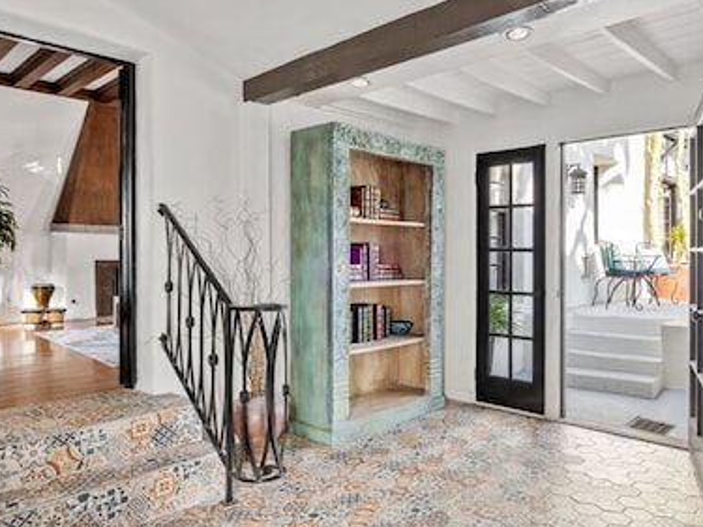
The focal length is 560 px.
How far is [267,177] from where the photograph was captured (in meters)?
3.90

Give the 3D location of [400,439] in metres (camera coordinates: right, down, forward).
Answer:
(0.34, 1.20, 3.84)

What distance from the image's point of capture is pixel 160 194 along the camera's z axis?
3353mm

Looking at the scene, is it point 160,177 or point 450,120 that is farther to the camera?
point 450,120

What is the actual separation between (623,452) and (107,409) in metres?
3.09

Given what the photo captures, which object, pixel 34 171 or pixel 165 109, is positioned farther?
pixel 34 171

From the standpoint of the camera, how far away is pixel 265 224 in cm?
390

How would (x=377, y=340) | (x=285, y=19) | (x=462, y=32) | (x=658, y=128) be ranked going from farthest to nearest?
(x=377, y=340)
(x=658, y=128)
(x=285, y=19)
(x=462, y=32)

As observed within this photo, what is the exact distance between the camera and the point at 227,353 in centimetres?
295

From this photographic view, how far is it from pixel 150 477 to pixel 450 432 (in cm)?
207

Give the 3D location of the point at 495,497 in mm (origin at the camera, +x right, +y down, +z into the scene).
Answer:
(766, 1232, 2912)

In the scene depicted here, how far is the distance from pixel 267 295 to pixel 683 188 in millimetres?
7803

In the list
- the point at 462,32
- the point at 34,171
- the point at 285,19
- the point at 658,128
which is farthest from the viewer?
the point at 34,171

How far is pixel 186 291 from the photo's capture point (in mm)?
3565

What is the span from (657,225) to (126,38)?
26.5ft

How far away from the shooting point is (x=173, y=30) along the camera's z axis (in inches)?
131

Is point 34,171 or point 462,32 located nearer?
point 462,32

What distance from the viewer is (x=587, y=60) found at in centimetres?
345

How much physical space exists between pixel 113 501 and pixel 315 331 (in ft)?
5.24

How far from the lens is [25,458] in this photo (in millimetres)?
2637

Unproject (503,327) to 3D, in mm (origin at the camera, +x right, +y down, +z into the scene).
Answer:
(1268, 527, 4549)

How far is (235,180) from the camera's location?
3743 millimetres

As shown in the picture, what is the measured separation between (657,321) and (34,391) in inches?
204
